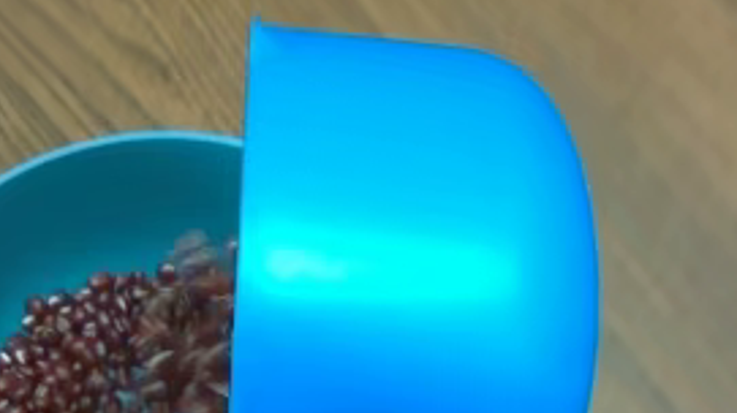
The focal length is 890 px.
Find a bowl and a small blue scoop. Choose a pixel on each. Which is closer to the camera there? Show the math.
Bowl: at (88, 207), depth ≈ 26.7 cm
Small blue scoop: at (414, 256), depth ≈ 9.7 cm
Comparison: 9.7 < 26.7
Closer: small blue scoop
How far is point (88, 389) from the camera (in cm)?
26.8
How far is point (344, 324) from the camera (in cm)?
9.5
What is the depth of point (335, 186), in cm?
9.8
